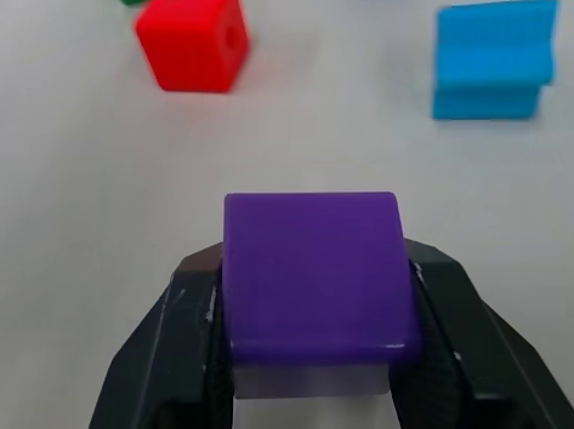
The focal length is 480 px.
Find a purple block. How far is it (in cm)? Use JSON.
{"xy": [313, 274], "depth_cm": 7.3}
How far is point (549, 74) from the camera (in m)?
0.135
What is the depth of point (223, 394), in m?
0.066
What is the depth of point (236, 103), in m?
0.180
